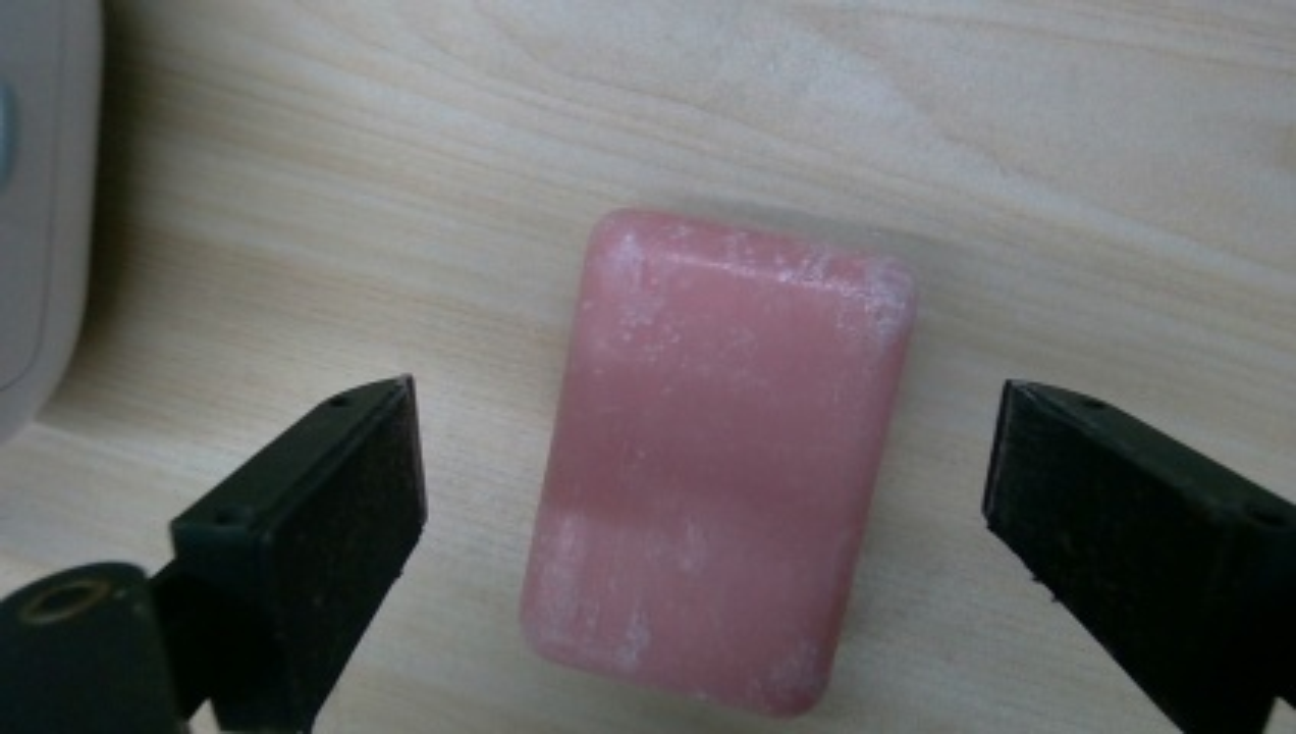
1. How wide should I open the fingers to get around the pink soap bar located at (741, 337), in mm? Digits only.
50
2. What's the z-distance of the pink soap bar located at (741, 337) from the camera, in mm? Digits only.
102
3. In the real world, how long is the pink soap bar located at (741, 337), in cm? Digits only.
7.4
